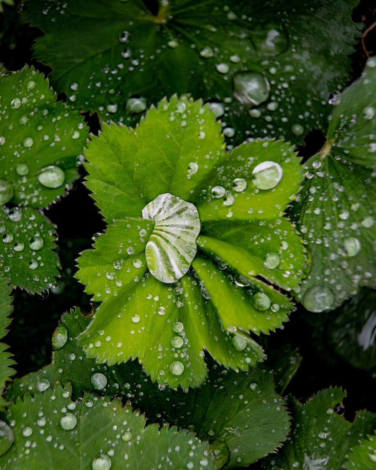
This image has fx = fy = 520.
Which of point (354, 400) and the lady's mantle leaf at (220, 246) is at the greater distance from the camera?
Point (354, 400).
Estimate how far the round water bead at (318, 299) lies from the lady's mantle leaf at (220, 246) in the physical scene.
0.023m.
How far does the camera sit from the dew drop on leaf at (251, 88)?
0.101m.
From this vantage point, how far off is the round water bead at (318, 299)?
0.095m.
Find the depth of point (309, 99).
0.101m.
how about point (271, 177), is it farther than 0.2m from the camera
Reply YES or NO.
NO.
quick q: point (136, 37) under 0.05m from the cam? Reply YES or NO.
NO.
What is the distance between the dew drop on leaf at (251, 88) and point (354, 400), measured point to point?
0.070m.
